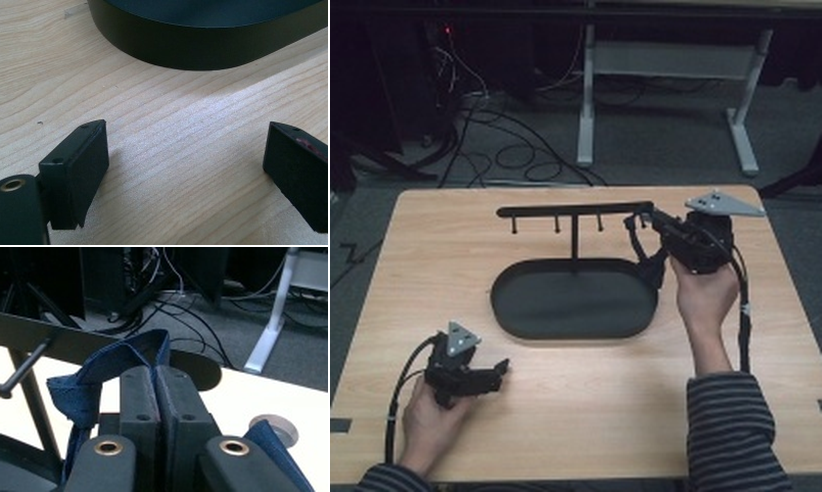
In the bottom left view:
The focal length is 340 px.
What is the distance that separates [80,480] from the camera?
0.06m

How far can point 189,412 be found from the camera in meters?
0.08

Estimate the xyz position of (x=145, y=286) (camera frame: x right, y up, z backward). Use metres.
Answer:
(-0.102, 0.435, -1.791)

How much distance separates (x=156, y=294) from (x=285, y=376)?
875 millimetres

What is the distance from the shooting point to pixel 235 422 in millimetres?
375

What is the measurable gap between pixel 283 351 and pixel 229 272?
0.67 m

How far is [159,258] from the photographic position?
1822mm

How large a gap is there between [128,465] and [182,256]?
1.87 metres

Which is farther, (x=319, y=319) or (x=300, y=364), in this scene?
(x=319, y=319)

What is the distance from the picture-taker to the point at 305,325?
1724 millimetres

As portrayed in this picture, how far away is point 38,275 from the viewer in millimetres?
1518

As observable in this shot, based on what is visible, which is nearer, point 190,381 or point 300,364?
point 190,381

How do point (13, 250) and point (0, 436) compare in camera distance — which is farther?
point (13, 250)

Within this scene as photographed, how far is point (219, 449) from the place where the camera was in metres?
0.07

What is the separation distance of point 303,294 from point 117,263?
1.02m

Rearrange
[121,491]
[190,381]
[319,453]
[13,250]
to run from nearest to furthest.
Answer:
[121,491] → [190,381] → [319,453] → [13,250]

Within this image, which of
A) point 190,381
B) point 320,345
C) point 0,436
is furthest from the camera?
point 320,345

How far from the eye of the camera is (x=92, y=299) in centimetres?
168.9

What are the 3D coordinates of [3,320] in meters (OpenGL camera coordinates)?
(-0.087, 0.027, -0.175)

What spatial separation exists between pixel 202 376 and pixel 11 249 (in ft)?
4.63

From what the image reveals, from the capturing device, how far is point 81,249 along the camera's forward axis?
1539mm

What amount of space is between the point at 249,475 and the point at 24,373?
0.13 m

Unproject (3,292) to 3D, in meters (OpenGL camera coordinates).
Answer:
(-0.705, 0.341, -1.426)
